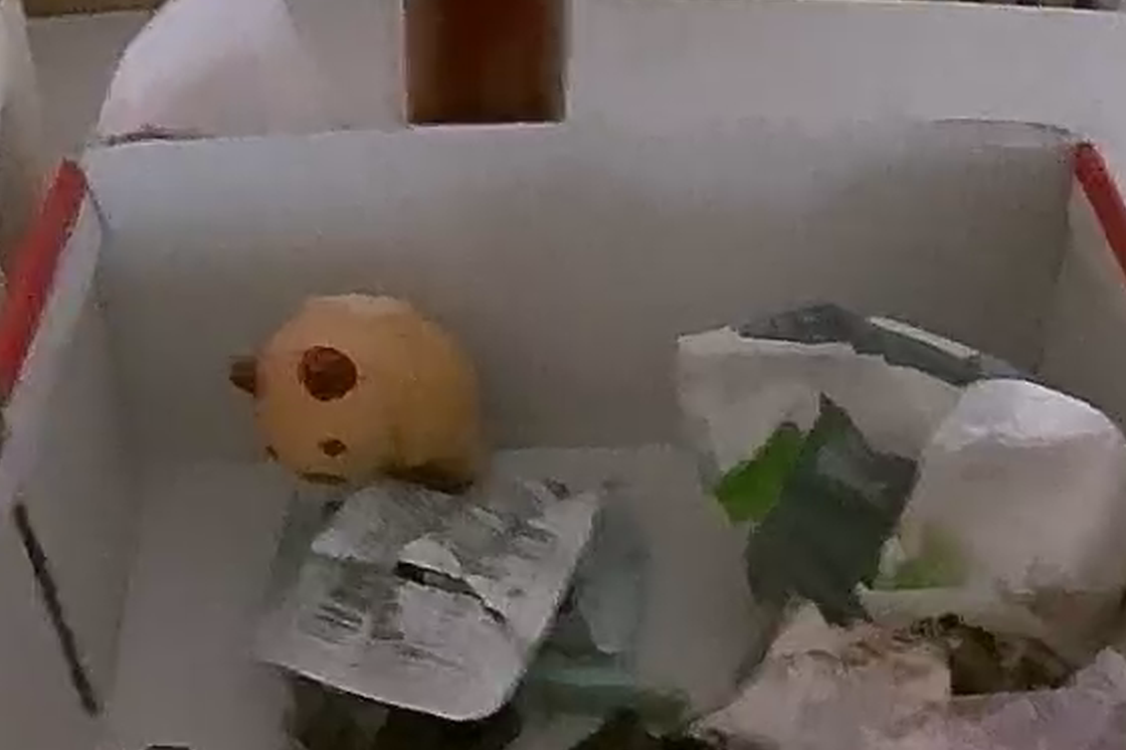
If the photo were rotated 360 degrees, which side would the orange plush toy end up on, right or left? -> left
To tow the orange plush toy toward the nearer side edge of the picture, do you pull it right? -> no
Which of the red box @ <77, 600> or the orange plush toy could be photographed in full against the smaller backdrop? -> the orange plush toy
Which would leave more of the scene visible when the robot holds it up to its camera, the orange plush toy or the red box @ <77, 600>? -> the orange plush toy
